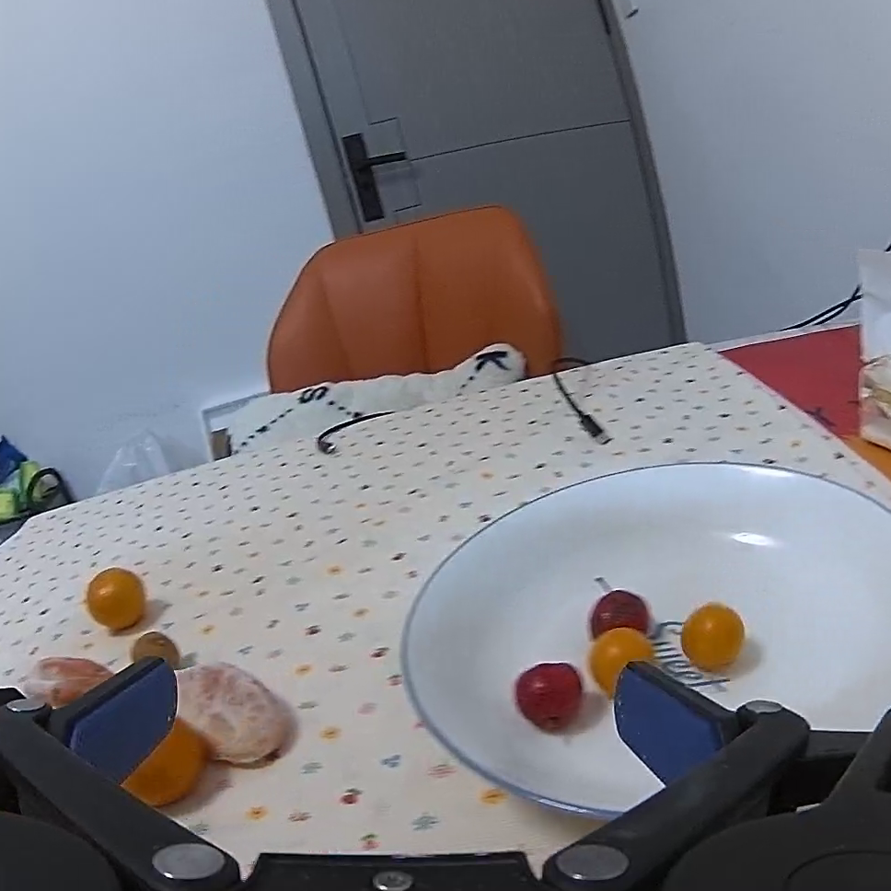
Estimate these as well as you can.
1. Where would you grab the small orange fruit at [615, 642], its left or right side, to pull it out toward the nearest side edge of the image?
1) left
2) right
2
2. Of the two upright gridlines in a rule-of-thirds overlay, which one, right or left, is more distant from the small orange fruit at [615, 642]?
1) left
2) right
1
